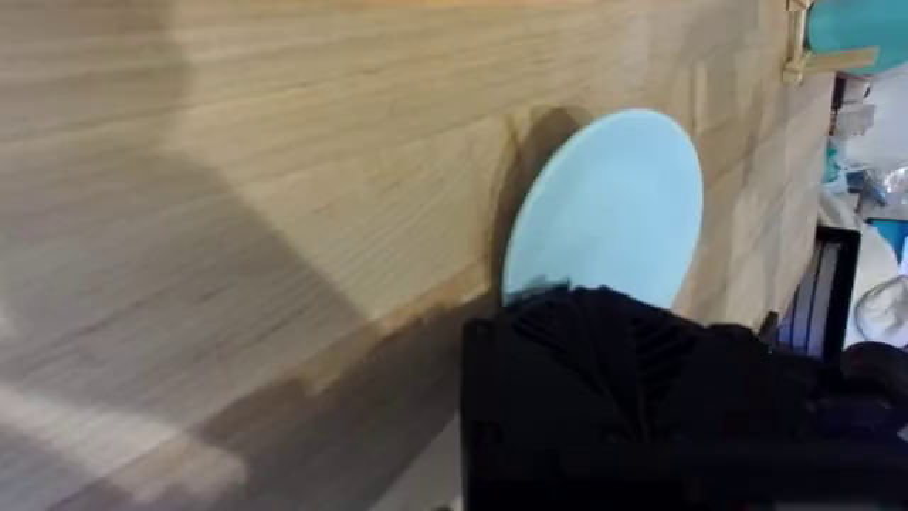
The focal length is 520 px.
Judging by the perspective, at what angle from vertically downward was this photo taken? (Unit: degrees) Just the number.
51
